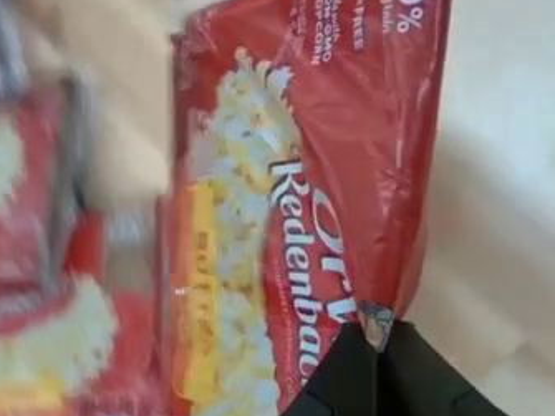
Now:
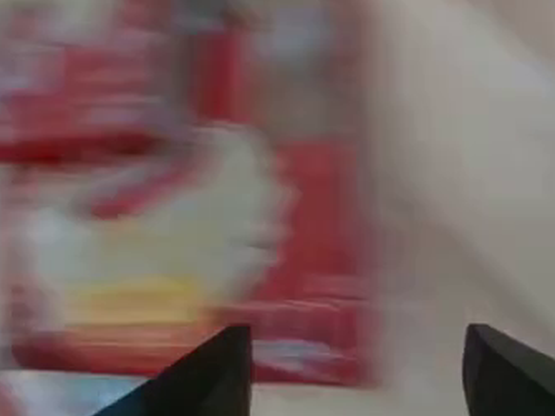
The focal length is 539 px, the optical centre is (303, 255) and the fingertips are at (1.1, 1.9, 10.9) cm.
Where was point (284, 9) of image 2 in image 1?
[126, 211]
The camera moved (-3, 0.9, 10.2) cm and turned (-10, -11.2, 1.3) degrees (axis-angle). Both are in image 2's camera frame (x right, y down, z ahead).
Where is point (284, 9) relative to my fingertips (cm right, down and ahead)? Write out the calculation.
Match in image 1: (126, 211)
Lens distortion: small
Without the rotation = (126, 211) rotated by (10, 11.2, -1.3) degrees = (232, 121)
Disparity in y = 121 - 9 = 112 px
Pixels from centre = 121 - 255 = -134 px
Depth = (focal length × move down - pixels from centre × move ahead) / disparity = (539 × 0.9 - (-134) × 10.2) / 112 = (485.1 - (-1366.8)) / 112 = 1851.9 / 112 = 16.5 cm
Right of the camera = (x - centre x) × depth / focal length = (284 - 303) × 16.5 / 539 = -0.6 cm
Down from the camera = (y - centre y) × depth / focal length = (9 - 255) × 16.5 / 539 = -7.5 cm
From the fingertips = (right, down, depth) - fingertips = (-0.6, -7.5, 16.5) - (1.1, 1.9, 10.9) = (-1.7, -9.4, 5.6) cm
Is that point where the fingertips would close? no
